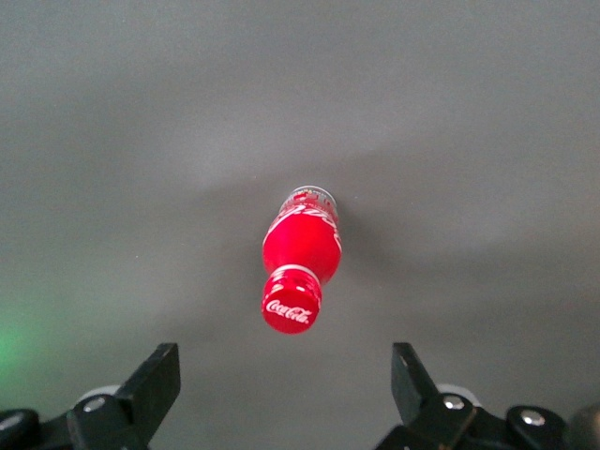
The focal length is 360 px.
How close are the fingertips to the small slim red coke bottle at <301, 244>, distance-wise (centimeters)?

7.3

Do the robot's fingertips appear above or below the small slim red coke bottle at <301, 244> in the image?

below

